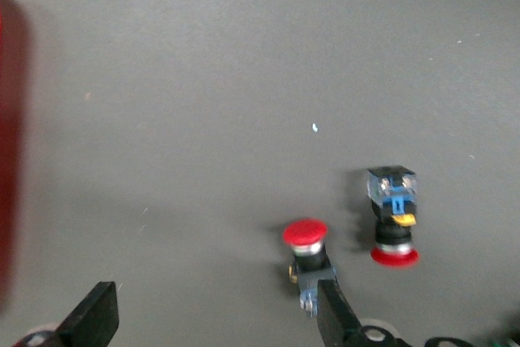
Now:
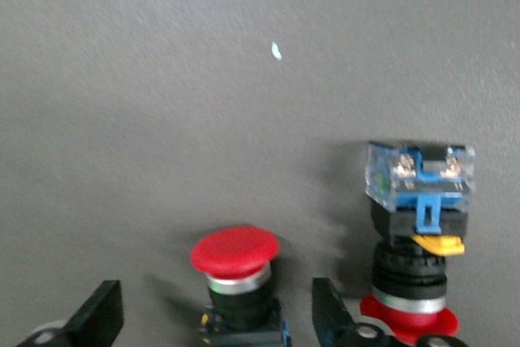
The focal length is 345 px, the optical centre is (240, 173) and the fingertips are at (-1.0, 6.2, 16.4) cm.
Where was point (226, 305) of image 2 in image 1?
[303, 258]
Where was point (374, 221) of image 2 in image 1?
[373, 209]
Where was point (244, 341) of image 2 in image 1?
[314, 275]
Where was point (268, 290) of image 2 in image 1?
[323, 250]
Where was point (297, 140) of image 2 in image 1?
[329, 171]
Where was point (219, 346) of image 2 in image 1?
[302, 278]
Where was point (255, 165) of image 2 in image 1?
[308, 187]
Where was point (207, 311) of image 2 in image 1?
[291, 264]
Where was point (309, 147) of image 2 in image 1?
[336, 174]
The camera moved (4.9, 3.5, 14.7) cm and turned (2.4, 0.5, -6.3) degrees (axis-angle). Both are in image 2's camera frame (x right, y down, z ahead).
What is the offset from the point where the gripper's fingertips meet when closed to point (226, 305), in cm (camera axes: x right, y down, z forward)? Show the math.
Same point in image 1: (303, 258)
Lens distortion: small
With the camera's turn undone = (303, 258) rotated by (-2.4, -0.5, 6.3) degrees = (290, 280)
Disparity in x = 290 − 226 = 64 px
Pixels from centre = 290 − 240 = 50 px
Depth = (focal length × move right − pixels from centre × move ahead) / disparity = (345 × 4.9 − 50 × 14.7) / 64 = (1690.5 − 735) / 64 = 955.5 / 64 = 14.9 cm
Right of the camera = (x − centre x) × depth / focal length = (226 − 240) × 14.9 / 345 = -0.6 cm
Down from the camera = (y − centre y) × depth / focal length = (305 − 173) × 14.9 / 345 = 5.7 cm
From the fingertips = (right, down, depth) − fingertips = (-0.6, 5.7, 14.9) − (-1.0, 6.2, 16.4) = (0.4, -0.5, -1.5) cm
Would the fingertips close on that exact spot? yes
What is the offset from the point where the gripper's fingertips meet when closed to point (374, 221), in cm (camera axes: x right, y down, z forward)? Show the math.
Same point in image 1: (373, 209)
Lens distortion: small
With the camera's turn undone = (373, 209) rotated by (-2.4, -0.5, 6.3) degrees = (365, 238)
Disparity in y = 238 − 221 = 17 px
Pixels from centre = 238 − 173 = 65 px
Depth = (focal length × move down − pixels from centre × move ahead) / disparity = (345 × 3.5 − 65 × 14.7) / 17 = (1207.5 − 955.5) / 17 = 252 / 17 = 14.8 cm
Right of the camera = (x − centre x) × depth / focal length = (374 − 240) × 14.8 / 345 = 5.7 cm
Down from the camera = (y − centre y) × depth / focal length = (221 − 173) × 14.8 / 345 = 2.1 cm
From the fingertips = (right, down, depth) − fingertips = (5.7, 2.1, 14.8) − (-1.0, 6.2, 16.4) = (6.7, -4.1, -1.6) cm
Would the fingertips close on that exact spot? no
